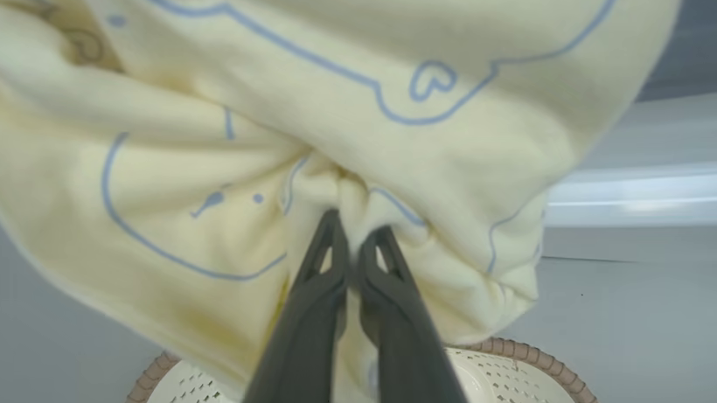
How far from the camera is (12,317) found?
0.430m

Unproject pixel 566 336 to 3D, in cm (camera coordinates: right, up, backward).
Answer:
(20.9, -13.5, -44.5)

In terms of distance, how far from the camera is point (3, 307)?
0.431 metres

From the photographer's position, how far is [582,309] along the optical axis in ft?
1.471

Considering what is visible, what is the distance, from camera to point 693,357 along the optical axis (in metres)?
0.442

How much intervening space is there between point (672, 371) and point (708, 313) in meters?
0.073

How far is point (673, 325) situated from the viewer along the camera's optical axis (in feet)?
1.466

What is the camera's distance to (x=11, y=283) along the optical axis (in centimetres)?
43.3

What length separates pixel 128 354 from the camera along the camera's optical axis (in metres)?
0.427

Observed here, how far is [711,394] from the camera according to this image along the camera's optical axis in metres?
0.438

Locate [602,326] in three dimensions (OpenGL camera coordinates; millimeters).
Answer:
(247, -126, -446)
